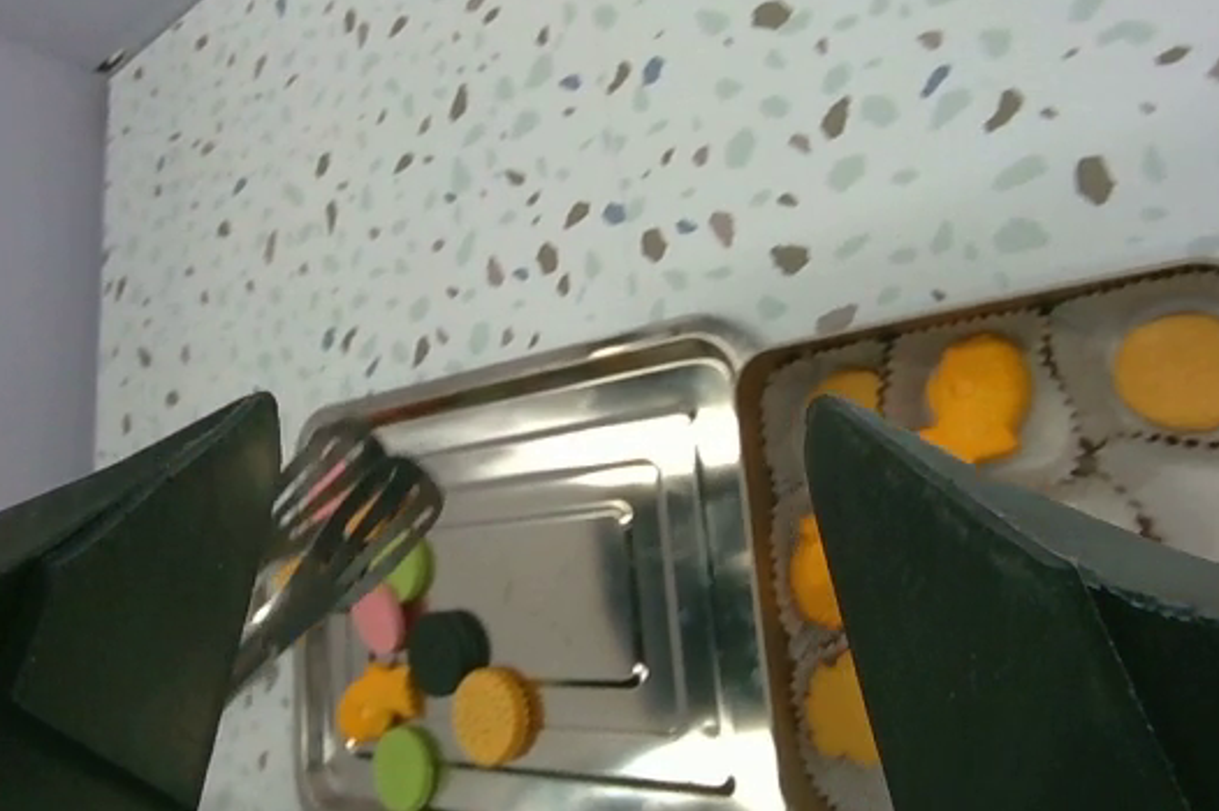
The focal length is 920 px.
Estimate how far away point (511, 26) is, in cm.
57.5
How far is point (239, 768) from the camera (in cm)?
62.1
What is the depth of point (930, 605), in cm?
10.1
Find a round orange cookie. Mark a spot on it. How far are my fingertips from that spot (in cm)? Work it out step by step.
Where the fingertips would meet: pixel (540, 420), depth: about 14.9 cm
Round orange cookie: pixel (1187, 367), depth: about 31.1 cm
Ahead = object depth - fingertip depth = 31.1 - 14.9 = 16.2 cm
Right of the fingertips: about 22.2 cm
Down from the fingertips: about 0.2 cm
Distance = sqrt(ahead^2 + right^2 + down^2) = sqrt(16.2^2 + 22.2^2 + 0.2^2) = 27.5 cm
